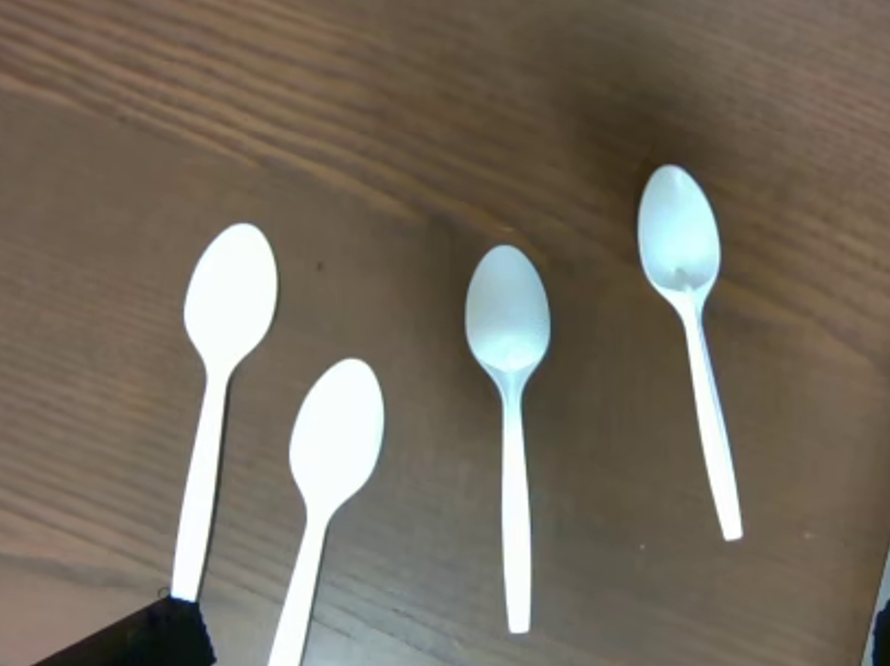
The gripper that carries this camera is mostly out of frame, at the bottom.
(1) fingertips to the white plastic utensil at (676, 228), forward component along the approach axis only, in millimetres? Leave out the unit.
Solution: 250
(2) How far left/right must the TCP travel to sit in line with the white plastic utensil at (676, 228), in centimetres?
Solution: right: 6.5
